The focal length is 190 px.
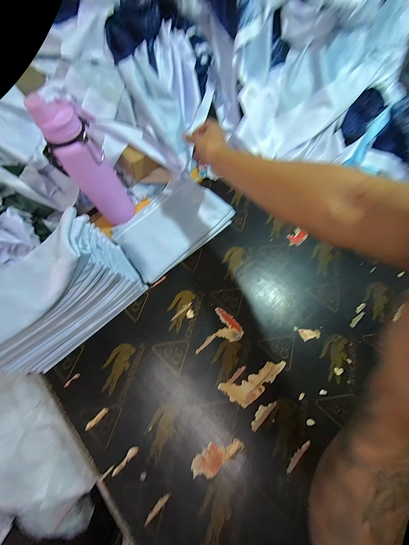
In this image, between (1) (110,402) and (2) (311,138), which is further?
(2) (311,138)

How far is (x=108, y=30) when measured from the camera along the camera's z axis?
410 millimetres

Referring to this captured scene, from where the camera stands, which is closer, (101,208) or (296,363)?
(296,363)

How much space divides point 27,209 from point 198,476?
70.1cm

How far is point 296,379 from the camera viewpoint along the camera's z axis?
16.90 inches

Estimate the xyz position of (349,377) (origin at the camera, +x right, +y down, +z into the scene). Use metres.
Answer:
(0.333, 0.241, 0.428)

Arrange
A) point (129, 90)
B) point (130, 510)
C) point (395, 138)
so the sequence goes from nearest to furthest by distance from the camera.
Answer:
point (130, 510) < point (129, 90) < point (395, 138)

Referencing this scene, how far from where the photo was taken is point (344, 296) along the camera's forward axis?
0.498 meters

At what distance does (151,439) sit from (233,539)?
0.711 feet

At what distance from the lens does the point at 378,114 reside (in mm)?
534

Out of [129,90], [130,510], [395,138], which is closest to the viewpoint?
[130,510]

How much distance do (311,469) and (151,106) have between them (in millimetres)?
859

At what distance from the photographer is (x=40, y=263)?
0.318 m

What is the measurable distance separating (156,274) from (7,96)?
19.37 inches

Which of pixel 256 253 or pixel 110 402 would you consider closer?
pixel 110 402

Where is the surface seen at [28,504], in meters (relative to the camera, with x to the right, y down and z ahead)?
(-0.378, 0.497, 0.399)

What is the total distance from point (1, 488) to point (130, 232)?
0.620 meters

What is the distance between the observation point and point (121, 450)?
1.255ft

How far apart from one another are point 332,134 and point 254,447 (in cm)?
84.2

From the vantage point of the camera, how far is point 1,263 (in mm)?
453

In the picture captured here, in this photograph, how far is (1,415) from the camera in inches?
17.06

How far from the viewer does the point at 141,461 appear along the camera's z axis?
1.241ft

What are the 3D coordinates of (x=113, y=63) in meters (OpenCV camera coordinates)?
(-0.208, -0.477, 0.424)
